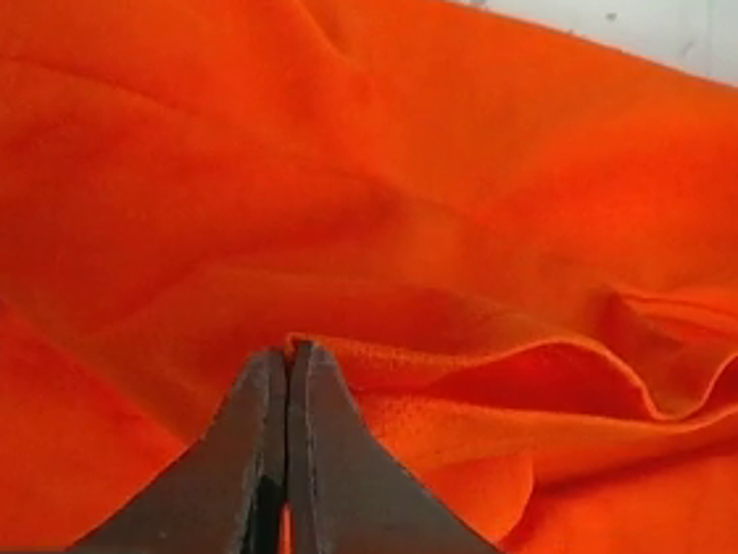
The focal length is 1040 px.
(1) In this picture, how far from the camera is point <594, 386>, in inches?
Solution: 11.3 inches
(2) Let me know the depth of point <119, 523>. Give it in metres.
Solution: 0.086 metres
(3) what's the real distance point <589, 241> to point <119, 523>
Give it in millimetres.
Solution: 260 millimetres
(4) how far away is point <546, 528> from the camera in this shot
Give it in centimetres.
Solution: 30.7 centimetres
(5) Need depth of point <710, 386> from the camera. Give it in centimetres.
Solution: 32.0 centimetres
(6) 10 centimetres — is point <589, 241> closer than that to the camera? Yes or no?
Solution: no
